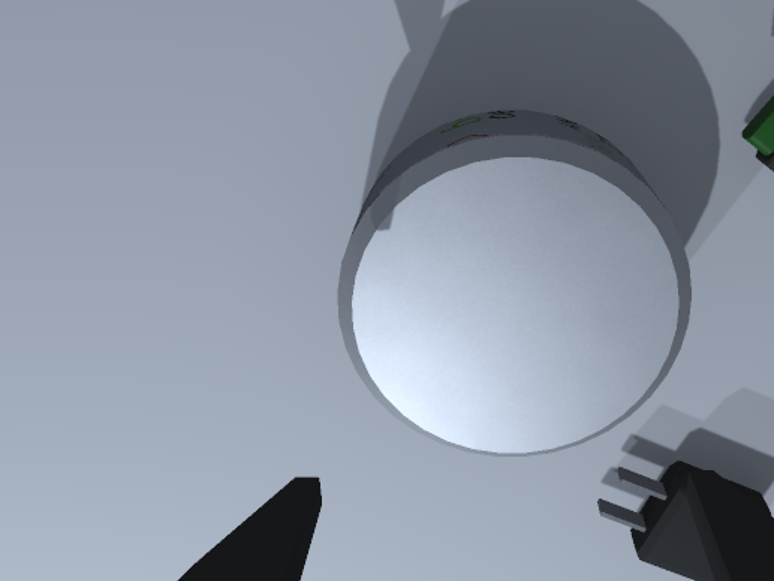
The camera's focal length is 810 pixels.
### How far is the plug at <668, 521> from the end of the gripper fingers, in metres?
0.101

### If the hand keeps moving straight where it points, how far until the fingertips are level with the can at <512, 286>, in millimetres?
43

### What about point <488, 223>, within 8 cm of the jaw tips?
yes

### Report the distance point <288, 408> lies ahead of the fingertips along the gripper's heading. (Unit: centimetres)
7.7

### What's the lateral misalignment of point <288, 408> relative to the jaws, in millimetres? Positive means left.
62

